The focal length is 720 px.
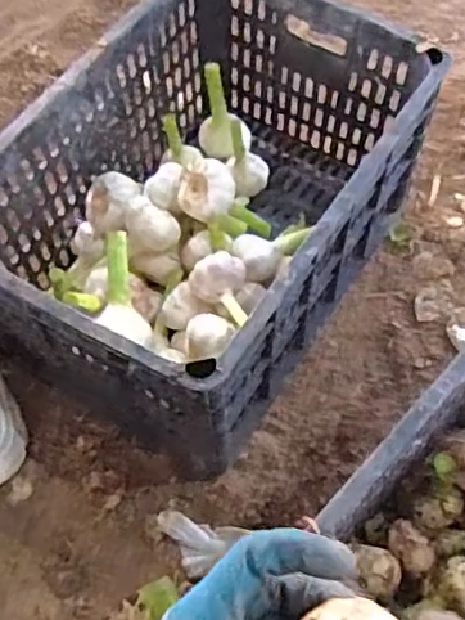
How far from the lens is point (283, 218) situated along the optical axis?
0.883m

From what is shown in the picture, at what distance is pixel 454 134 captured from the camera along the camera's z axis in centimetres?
97.9

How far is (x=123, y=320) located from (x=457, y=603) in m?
0.395

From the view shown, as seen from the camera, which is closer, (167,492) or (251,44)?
(167,492)

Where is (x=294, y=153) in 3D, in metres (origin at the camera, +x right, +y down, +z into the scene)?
(0.080, -0.195, 0.929)

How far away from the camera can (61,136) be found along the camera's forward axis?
2.370ft

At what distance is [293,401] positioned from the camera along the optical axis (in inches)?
30.50

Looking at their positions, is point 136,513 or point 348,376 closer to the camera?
point 136,513

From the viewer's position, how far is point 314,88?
2.789ft

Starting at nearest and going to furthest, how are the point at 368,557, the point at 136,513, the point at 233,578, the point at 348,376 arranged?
the point at 233,578 < the point at 368,557 < the point at 136,513 < the point at 348,376

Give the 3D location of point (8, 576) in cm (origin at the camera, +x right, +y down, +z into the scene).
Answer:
(-21.5, 25.7, 68.6)

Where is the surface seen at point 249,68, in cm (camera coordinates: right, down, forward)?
(2.2, -28.3, 88.3)

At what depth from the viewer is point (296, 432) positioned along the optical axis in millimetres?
766

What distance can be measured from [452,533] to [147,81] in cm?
56.3

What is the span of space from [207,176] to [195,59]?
216mm

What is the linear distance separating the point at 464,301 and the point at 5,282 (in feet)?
1.705

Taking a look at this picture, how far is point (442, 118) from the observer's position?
0.991 metres

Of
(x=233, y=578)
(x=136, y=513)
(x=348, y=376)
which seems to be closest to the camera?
(x=233, y=578)

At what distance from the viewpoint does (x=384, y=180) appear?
77.7 centimetres

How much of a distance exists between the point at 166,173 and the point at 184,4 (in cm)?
19.0

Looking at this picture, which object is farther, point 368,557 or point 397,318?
point 397,318

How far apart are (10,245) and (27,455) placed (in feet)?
0.711

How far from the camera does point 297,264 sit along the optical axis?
1.969 feet
